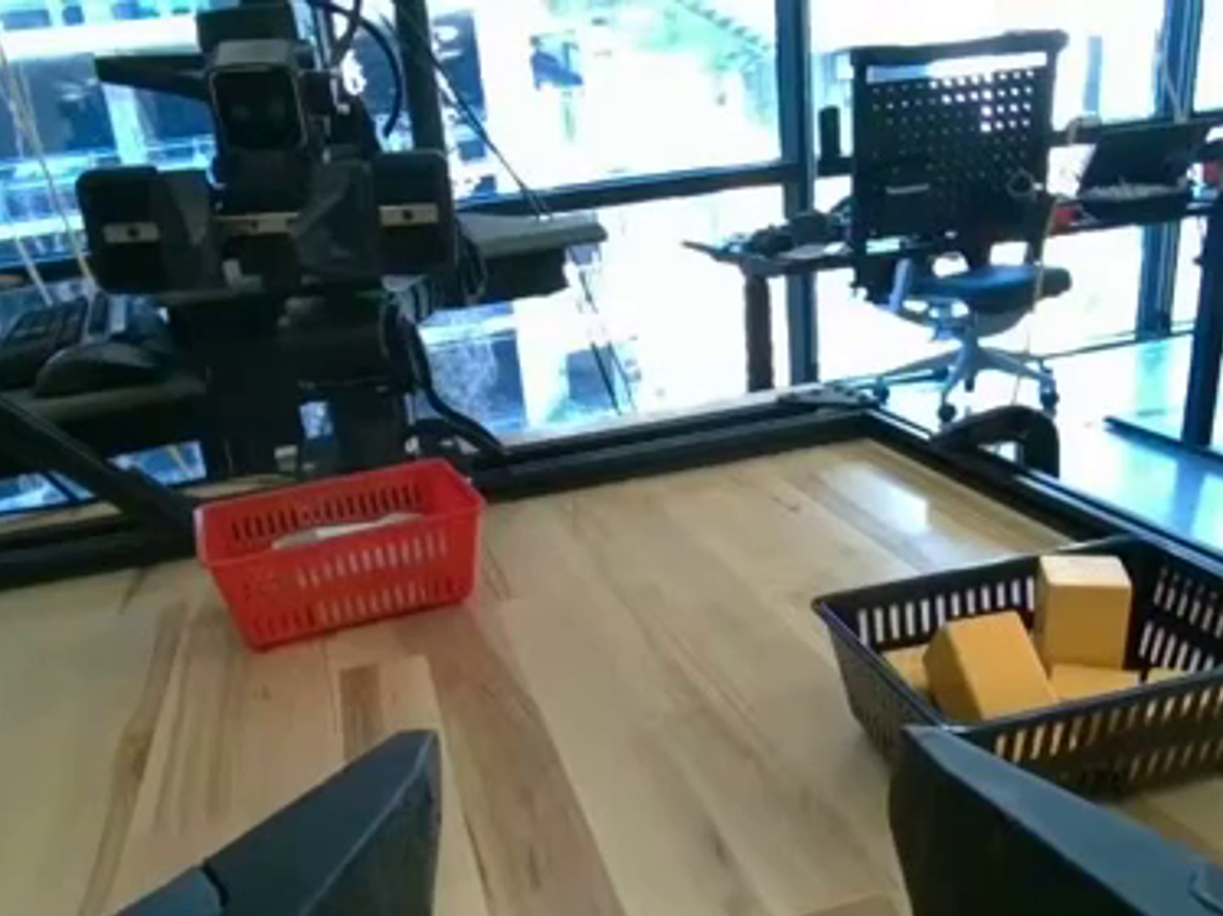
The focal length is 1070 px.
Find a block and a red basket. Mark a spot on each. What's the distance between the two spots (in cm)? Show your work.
Block: at (992, 685), depth ≈ 37.7 cm
Red basket: at (374, 574), depth ≈ 58.4 cm
Difference across the image ≈ 26.3 cm
Depth difference = 58.4 - 37.7 = 20.7 cm
Total distance = sqrt(difference across the image^2 + depth difference^2) = sqrt(26.3^2 + 20.7^2) = 33.5 cm
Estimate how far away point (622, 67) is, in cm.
331.7
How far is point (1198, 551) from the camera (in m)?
0.522
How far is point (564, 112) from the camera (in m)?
3.342
